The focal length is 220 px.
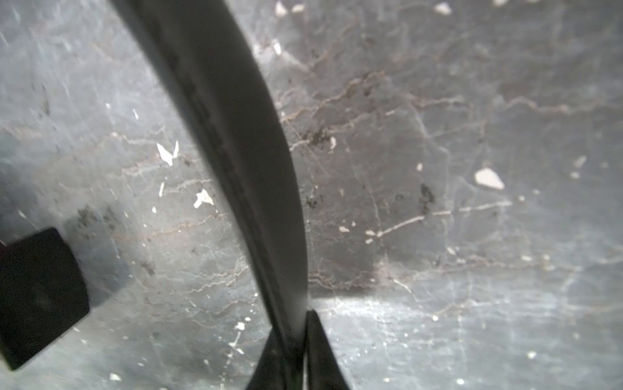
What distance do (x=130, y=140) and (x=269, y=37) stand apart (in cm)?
7.7

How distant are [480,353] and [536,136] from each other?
84 millimetres

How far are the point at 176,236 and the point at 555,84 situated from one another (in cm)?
15.2

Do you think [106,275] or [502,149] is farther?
[106,275]

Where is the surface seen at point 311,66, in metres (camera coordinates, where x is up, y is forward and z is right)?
(0.040, 0.073, 0.003)

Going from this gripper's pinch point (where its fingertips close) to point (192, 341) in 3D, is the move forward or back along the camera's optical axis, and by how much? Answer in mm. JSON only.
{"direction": "forward", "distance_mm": 44}

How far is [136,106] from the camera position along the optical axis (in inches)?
3.67

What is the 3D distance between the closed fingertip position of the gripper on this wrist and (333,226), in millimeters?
41

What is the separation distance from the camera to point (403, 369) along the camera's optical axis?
10.6 centimetres

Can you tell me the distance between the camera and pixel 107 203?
116 millimetres

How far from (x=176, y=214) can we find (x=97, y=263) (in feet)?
0.26

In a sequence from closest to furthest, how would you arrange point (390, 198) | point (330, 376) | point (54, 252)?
point (330, 376) < point (390, 198) < point (54, 252)

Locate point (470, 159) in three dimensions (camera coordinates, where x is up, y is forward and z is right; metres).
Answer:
(0.011, 0.071, 0.054)

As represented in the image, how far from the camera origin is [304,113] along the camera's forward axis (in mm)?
78

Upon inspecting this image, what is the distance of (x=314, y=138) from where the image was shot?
80 mm

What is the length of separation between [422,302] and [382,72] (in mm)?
85

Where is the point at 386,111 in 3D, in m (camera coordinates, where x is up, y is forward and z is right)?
(0.026, 0.072, 0.028)

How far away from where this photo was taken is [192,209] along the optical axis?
104 millimetres

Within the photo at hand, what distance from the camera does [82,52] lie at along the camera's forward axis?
0.09 meters

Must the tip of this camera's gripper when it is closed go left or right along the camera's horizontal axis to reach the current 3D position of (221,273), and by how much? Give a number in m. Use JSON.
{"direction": "left", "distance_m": 0.043}

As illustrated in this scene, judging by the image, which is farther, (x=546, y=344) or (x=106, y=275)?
(x=106, y=275)

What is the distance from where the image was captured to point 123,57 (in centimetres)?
8.7

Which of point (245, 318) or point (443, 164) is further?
point (245, 318)

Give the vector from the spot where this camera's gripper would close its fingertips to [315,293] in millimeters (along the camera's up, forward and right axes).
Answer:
(7, 8, 6)

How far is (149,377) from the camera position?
0.551 ft

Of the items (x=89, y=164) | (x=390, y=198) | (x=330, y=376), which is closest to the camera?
(x=330, y=376)
